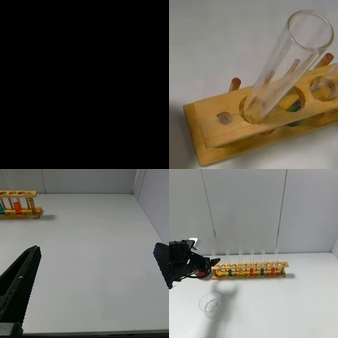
The estimated depth of the rack at x=217, y=130 from the camera is 6.8 in.
The straight-line distance between the rack at x=217, y=130 and the point at x=317, y=125 is 5.3 in.
The point at x=171, y=124 appears at a camera distance of 10.1 in.
